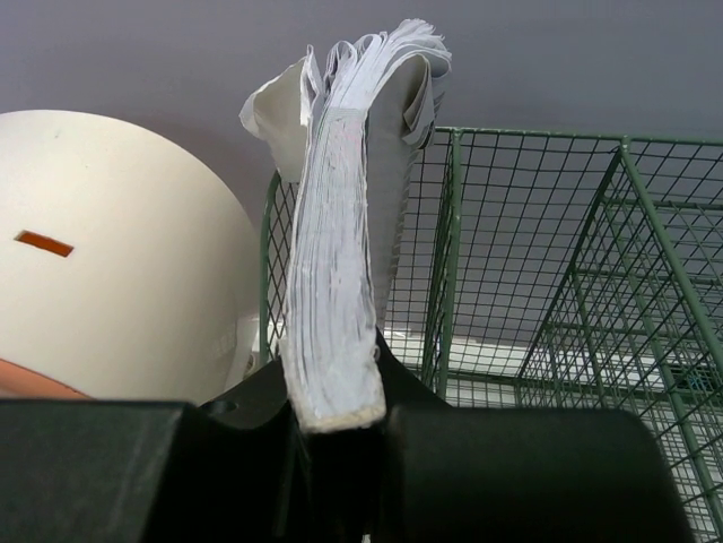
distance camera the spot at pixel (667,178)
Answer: 27.2 centimetres.
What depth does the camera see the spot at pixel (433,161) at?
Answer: 30.5 centimetres.
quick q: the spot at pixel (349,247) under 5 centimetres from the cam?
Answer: No.
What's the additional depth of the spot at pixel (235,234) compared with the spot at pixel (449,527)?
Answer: 25.8 centimetres.
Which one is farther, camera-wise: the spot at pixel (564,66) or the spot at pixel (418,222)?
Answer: The spot at pixel (418,222).
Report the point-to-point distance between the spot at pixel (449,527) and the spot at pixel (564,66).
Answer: 30.7 centimetres.
